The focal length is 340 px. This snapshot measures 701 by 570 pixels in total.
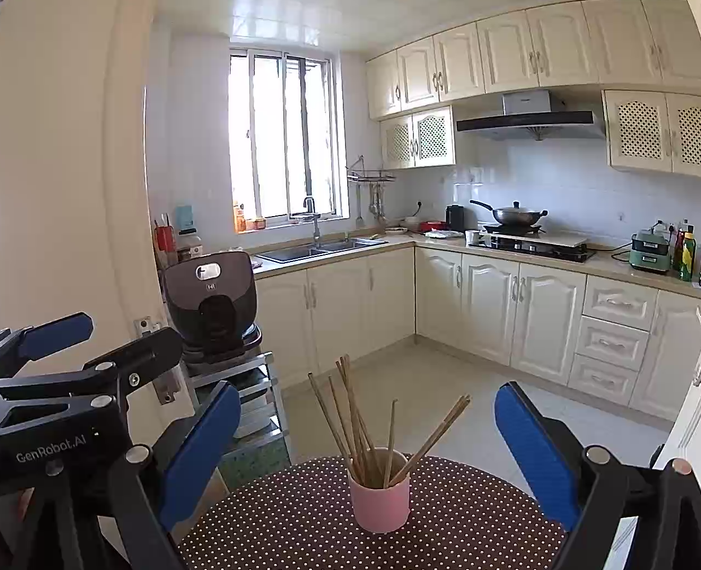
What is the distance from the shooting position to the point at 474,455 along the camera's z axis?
4.332 feet

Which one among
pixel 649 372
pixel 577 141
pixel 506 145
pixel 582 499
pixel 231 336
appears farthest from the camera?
pixel 506 145

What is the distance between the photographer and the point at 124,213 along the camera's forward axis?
1.232 ft

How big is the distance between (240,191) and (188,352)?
1.532 m

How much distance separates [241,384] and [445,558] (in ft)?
2.789

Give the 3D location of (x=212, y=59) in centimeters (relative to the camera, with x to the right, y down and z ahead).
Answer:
(-94.5, -151.4, 175.8)

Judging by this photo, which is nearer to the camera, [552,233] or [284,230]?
[552,233]

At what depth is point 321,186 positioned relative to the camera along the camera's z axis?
8.578 feet

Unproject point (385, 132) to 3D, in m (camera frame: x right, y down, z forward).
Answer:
(0.285, -1.306, 2.673)

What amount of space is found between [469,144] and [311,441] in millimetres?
2251

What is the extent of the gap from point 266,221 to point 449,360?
1.613m

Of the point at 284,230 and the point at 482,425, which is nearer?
the point at 482,425

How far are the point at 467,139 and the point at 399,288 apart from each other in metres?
1.231

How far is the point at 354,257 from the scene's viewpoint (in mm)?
2028

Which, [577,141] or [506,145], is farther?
[506,145]

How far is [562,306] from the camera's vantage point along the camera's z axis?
1529 millimetres

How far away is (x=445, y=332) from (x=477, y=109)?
1611mm

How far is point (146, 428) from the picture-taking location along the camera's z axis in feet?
1.379

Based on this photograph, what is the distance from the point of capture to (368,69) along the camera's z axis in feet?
8.132

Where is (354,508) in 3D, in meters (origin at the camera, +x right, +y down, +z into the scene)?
(0.002, 0.308, 0.392)

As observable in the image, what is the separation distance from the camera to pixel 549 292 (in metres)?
1.586

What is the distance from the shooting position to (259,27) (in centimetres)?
172.2

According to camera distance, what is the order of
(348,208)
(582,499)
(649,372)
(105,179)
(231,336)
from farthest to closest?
(348,208) → (649,372) → (231,336) → (105,179) → (582,499)
